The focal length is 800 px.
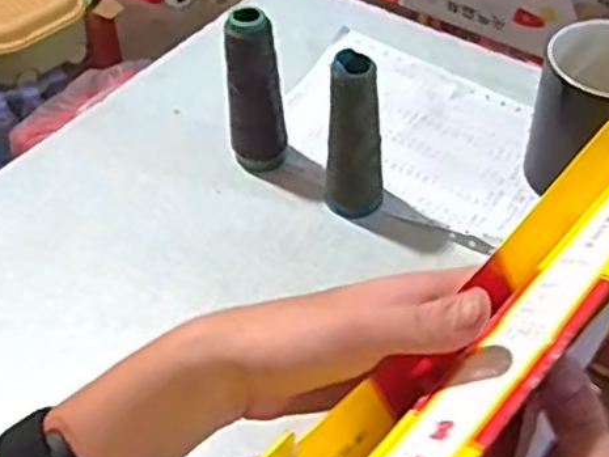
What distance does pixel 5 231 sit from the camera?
524 mm

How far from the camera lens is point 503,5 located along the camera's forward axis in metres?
0.95

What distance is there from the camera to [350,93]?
1.523 ft

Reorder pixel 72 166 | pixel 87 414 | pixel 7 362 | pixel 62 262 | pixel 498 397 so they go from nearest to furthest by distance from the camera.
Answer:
pixel 498 397 → pixel 87 414 → pixel 7 362 → pixel 62 262 → pixel 72 166

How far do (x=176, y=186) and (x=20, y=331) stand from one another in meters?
0.14

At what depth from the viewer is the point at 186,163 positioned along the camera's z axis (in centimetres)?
55.9

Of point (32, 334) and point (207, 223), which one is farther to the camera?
point (207, 223)

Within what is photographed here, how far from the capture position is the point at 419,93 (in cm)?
60.6

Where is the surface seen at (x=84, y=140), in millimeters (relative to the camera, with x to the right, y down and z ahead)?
(-155, -62, 575)

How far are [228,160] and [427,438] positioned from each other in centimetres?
30.8

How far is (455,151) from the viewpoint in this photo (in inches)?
22.32

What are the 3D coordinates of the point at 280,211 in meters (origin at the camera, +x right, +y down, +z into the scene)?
(-0.015, -0.011, 0.529)

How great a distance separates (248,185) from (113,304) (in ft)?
0.41

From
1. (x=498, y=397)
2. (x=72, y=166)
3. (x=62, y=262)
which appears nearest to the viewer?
(x=498, y=397)

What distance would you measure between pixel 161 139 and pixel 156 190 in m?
0.05

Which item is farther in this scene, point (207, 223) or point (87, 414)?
point (207, 223)

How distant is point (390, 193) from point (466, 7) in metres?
0.55

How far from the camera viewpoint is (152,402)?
33.2 cm

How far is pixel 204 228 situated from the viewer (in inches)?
20.41

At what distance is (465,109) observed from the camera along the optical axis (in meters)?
0.60

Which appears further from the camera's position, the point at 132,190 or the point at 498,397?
the point at 132,190

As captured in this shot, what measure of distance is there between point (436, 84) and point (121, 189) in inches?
9.80

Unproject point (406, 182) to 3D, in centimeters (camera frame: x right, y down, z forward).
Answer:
(6.9, -3.1, 54.2)
